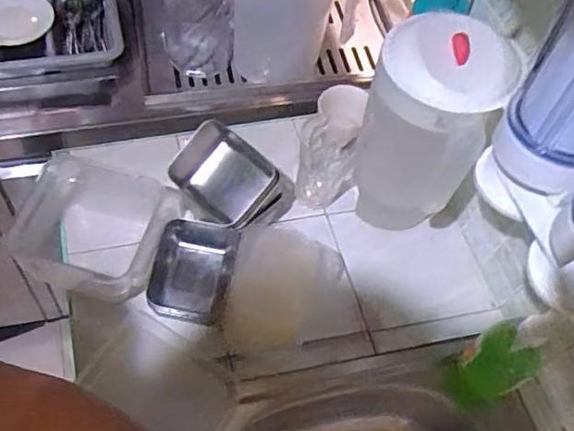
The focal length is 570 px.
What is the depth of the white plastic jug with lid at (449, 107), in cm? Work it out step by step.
Edge pixels: (474, 18), (364, 222)
Actual size ≈ 31.4 cm
Apparent size = √((474 - 364)² + (222 - 18)²) = 232 px
Depth = focal length · actual size / apparent size = 570 · 31.4 / 232 = 77.1 cm
